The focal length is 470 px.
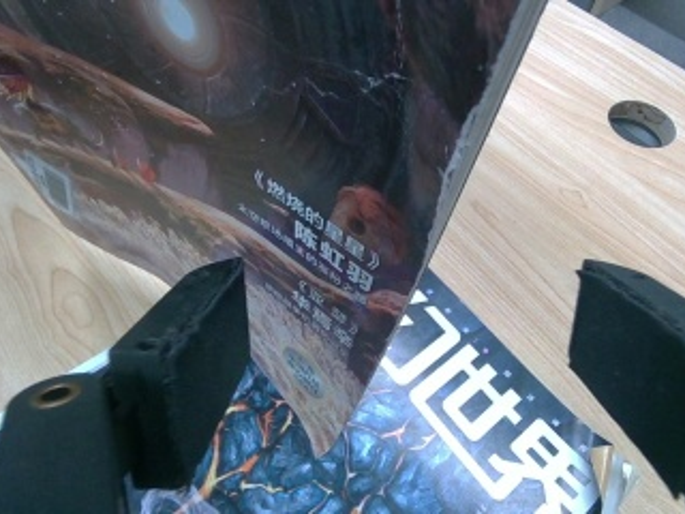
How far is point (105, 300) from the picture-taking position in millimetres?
263

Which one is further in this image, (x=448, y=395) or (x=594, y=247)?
(x=594, y=247)

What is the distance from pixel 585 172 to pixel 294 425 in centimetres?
25.2

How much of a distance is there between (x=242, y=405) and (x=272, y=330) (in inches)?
2.36

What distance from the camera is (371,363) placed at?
0.13m

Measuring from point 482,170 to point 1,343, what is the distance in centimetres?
29.7

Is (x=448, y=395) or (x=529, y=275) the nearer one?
(x=448, y=395)

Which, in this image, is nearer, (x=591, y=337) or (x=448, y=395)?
(x=591, y=337)

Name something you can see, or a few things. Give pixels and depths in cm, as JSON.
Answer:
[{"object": "table", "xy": [666, 215], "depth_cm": 29.0}]

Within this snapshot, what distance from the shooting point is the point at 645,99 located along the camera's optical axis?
0.35 m

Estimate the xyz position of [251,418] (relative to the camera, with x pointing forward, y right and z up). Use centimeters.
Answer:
(20.5, -3.9, -7.0)

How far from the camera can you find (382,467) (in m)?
0.19

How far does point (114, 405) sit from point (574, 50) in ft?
1.42

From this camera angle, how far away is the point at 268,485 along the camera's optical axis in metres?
0.19

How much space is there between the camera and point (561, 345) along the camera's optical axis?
0.25 m

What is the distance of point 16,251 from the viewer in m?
0.28

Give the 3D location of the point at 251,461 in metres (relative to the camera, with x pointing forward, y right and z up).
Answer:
(0.196, -0.038, -0.085)

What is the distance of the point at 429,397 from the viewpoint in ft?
0.68
